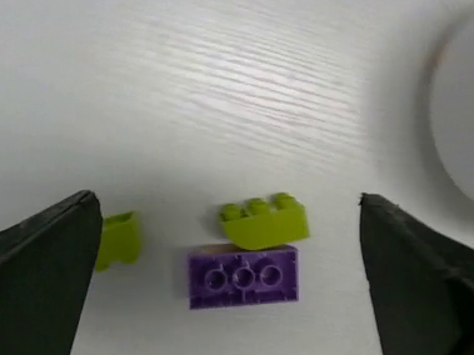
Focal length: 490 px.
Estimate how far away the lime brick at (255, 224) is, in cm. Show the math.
Real span ≈ 4.7 cm
Edges: (223, 231), (305, 214)
Span in pixels = √((305 - 223)² + (231 - 214)²) = 84 px
Distance = focal length · real span / span in pixels = 490 · 4.7 / 84 = 27.4 cm
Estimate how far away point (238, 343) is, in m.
0.305
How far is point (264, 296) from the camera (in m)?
0.287
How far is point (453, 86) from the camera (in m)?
0.265
